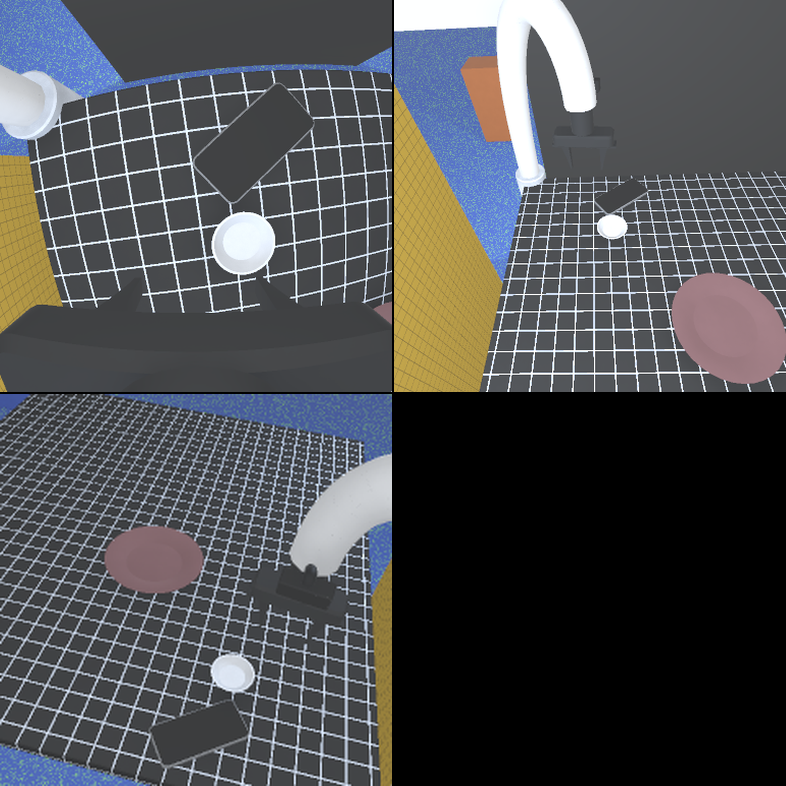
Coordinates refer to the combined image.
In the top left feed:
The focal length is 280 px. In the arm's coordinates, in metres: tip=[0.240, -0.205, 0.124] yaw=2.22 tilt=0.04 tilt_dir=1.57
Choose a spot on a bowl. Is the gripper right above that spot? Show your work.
Bowl: at (243, 243)
Going straight down, the gripper lands at: (193, 222)
Gap right in the picture ≈ 0.060 m
Gap up in the picture ≈ -0.027 m
Picture right, in the arm's axes = (cos(yaw), sin(yaw)) = (cos(2.22), sin(2.22)) = (-0.605, 0.797)
Picture up, in the arm's axes = (-sin(yaw), cos(yaw)) = (-0.797, -0.605)
Move = gap right × picture right + gap up × picture up = 0.060 × (-0.605, 0.797) + (-0.027) × (-0.797, -0.605) = (-0.015, 0.064) m
New position = tip + move = (0.240, -0.205) + (-0.015, 0.064) = (0.225, -0.141) m
Length of the move = √((-0.015)² + 0.064²) = 0.066 m
Lined up (within 0.02 m)? 0.066 ≥ 0.02, so no
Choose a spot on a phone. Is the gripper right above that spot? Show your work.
Phone: at (254, 143)
Going straight down, the gripper lands at: (193, 222)
Gap right in the picture ≈ 0.072 m
Gap up in the picture ≈ 0.092 m
Picture right, in the arm's axes = (cos(yaw), sin(yaw)) = (cos(2.22), sin(2.22)) = (-0.605, 0.797)
Picture up, in the arm's axes = (-sin(yaw), cos(yaw)) = (-0.797, -0.605)
Move = gap right × picture right + gap up × picture up = 0.072 × (-0.605, 0.797) + 0.092 × (-0.797, -0.605) = (-0.117, 0.002) m
New position = tip + move = (0.240, -0.205) + (-0.117, 0.002) = (0.123, -0.203) m
Length of the move = √((-0.117)² + 0.002²) = 0.117 m
Lined up (within 0.02 m)? 0.117 ≥ 0.02, so no
